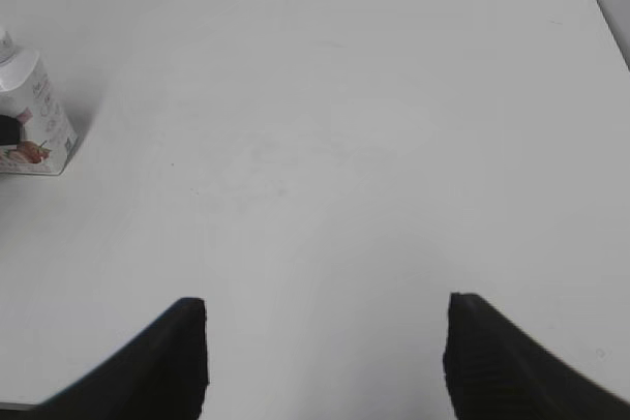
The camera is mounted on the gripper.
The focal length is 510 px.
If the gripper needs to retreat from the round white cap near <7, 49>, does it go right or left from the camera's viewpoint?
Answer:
right
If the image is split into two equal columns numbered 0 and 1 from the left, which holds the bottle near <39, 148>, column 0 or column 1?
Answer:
column 0
